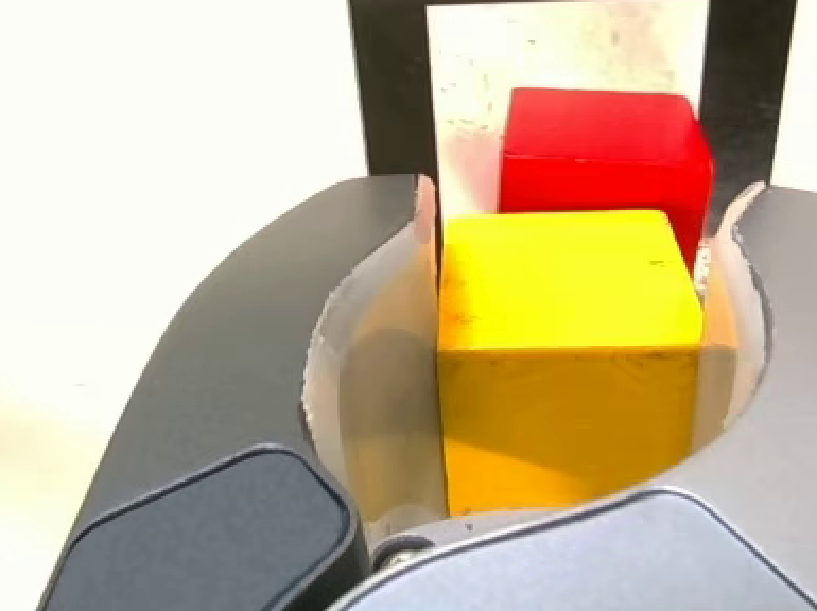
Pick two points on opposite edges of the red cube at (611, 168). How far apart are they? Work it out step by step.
Actual size: about 3.9 cm
Endpoints: (501, 146), (709, 188)
Apparent size = sqrt((709 - 501)^2 + (188 - 146)^2) = 212 px
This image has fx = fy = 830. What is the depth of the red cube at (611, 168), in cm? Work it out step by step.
Distance = focal length * actual size / apparent size = 830 * 3.9 / 212 = 15.3 cm
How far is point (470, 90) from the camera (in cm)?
18.8
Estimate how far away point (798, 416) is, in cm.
6.8
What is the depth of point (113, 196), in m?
0.217
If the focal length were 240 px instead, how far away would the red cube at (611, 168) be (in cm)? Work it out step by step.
Distance = focal length * actual size / apparent size = 240 * 3.9 / 212 = 4.4 cm
